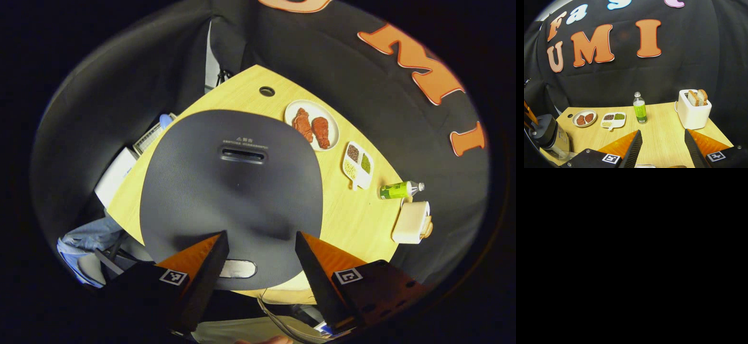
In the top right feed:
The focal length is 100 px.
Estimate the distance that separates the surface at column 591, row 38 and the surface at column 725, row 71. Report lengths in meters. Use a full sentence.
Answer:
The 3D distance between the surface at column 591, row 38 and the surface at column 725, row 71 comes to 1.080 m.
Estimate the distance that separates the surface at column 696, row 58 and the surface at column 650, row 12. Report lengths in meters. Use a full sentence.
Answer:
The 3D distance between the surface at column 696, row 58 and the surface at column 650, row 12 comes to 0.539 m.
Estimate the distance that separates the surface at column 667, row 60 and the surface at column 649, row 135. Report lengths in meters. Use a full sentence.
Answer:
The 3D distance between the surface at column 667, row 60 and the surface at column 649, row 135 comes to 0.566 m.
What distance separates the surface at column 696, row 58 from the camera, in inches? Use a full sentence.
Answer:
The distance from the camera to the surface at column 696, row 58 is 25.7 in.
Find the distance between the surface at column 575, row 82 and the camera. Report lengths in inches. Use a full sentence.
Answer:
The camera is separated from the surface at column 575, row 82 by 31.8 in.
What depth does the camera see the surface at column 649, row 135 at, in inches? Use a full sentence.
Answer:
The surface at column 649, row 135 sits 18.1 in from the camera.
